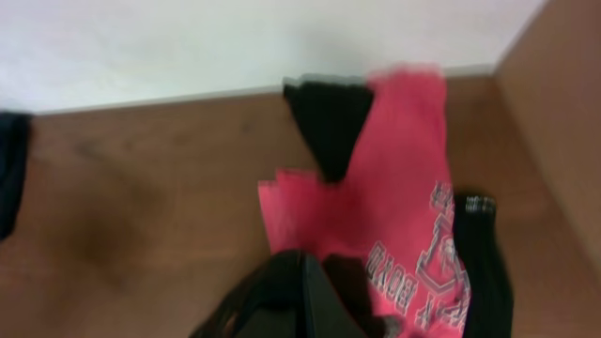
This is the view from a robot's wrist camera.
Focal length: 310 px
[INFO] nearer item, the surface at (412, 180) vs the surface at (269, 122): the surface at (412, 180)
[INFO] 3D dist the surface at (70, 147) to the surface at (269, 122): 41.0 cm
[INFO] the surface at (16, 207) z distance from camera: 55.8 cm
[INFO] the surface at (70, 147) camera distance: 61.6 cm
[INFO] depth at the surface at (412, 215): 50.5 cm
